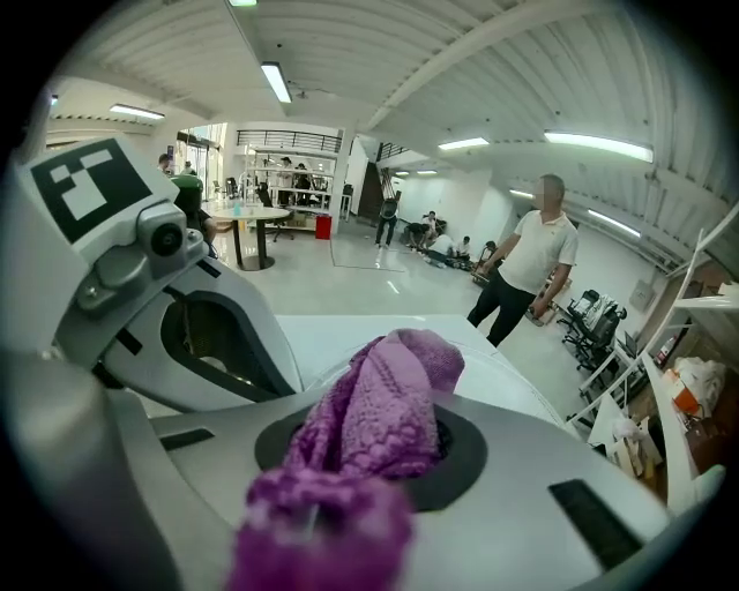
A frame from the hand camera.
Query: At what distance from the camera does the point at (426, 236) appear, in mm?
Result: ~4818 mm.
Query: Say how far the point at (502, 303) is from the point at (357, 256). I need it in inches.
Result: ~107.5 in.
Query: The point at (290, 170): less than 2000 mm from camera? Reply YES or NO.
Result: NO.
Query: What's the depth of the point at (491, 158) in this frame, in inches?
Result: ~120.2 in.
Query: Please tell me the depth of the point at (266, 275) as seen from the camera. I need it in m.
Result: ~2.135 m.
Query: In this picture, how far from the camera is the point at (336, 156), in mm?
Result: ~3442 mm.
